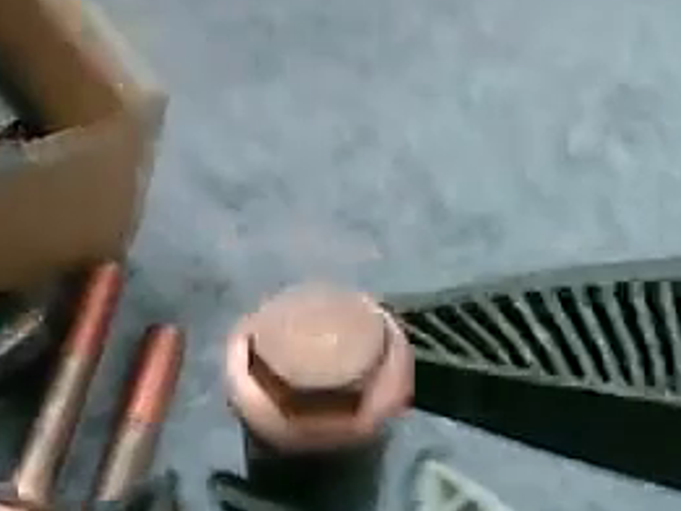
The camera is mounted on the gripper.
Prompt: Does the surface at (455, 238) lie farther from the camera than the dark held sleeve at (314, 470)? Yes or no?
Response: yes

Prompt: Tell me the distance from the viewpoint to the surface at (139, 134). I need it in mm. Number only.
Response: 239

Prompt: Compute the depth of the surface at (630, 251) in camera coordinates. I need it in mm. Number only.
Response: 305

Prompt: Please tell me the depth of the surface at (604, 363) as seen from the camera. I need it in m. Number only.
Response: 0.144

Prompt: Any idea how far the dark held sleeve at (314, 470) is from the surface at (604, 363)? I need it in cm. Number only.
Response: 3.9

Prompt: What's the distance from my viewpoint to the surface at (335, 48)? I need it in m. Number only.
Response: 0.324

